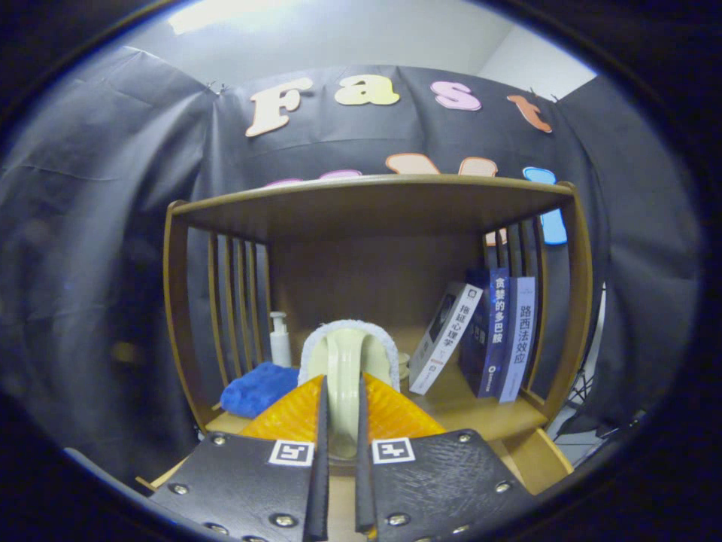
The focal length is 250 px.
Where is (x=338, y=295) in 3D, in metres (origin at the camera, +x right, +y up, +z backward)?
(-0.053, -0.067, -0.584)

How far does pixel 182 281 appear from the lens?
0.910 ft

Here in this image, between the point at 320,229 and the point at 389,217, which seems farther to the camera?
the point at 320,229

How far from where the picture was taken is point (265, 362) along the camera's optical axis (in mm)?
447

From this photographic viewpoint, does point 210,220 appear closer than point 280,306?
Yes

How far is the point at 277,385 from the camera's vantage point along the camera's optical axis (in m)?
0.348

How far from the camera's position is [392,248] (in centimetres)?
58.4

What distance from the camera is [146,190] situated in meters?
0.482

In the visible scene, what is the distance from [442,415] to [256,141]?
3.387 ft

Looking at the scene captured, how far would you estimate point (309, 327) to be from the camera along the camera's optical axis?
1.912 ft

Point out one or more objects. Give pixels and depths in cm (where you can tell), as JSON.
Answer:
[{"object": "white pump bottle", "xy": [280, 340], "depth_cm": 48.8}, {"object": "wooden shelf", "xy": [377, 197], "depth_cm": 29.6}, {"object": "brush", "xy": [348, 357]}, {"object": "blue cloth", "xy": [257, 388], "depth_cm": 33.2}, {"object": "wooden countertop", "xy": [474, 418], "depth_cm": 29.4}]

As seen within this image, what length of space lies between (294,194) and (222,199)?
0.302ft

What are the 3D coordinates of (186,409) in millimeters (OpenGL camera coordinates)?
(-567, -519, -528)

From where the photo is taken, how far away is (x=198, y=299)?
62.1 cm

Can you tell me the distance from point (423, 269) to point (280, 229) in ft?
1.118

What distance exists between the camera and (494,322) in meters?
0.352

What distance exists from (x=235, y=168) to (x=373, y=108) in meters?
0.545

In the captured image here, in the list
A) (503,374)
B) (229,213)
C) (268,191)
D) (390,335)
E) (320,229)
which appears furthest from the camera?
(390,335)
